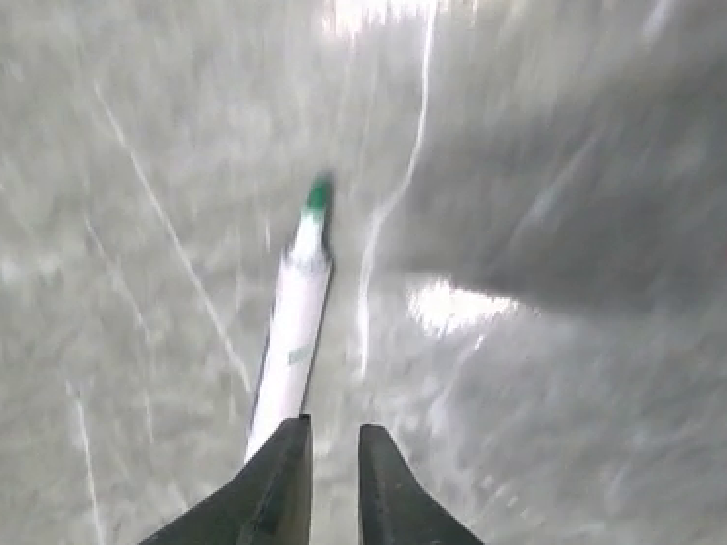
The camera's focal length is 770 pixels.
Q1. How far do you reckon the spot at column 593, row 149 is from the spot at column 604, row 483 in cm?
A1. 8

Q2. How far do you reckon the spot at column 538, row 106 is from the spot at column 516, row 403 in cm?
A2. 7

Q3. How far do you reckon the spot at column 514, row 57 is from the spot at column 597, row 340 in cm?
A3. 7

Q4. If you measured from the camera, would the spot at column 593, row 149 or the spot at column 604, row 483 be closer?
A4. spot at column 593, row 149

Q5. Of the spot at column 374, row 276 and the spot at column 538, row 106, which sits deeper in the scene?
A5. spot at column 374, row 276

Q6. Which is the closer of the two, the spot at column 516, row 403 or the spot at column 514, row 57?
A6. spot at column 514, row 57

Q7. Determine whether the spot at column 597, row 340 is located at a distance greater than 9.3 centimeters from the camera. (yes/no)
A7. yes

